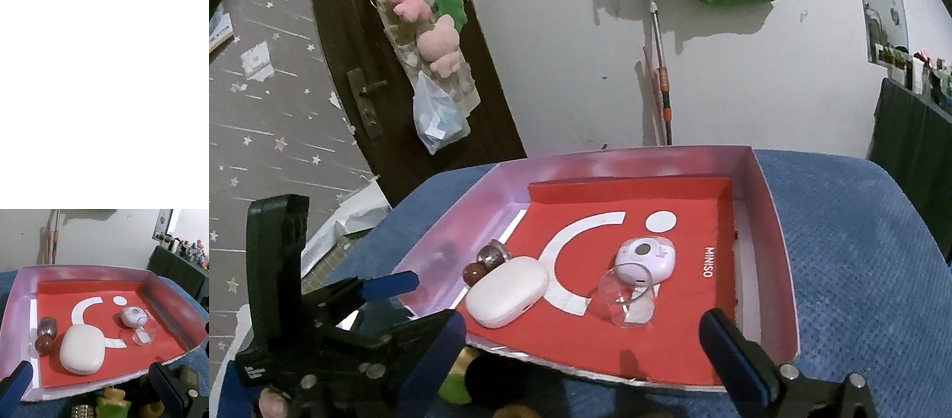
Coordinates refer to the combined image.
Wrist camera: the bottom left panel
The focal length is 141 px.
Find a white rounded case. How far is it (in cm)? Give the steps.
Pixel: (82, 350)
Endpoints: (60, 347), (104, 351)
Size in the image = √((104 − 60)² + (351 − 347)²) = 44 px
True size ≈ 5.8 cm
Depth = focal length × true size / size in the image = 141 × 5.8 / 44 = 18.6 cm
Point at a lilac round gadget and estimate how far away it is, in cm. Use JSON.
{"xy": [133, 315], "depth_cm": 24.8}
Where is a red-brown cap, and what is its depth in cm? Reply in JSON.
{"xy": [45, 336], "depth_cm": 18.0}
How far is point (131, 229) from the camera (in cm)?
106.0
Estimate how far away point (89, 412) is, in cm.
12.3
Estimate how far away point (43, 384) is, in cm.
15.4
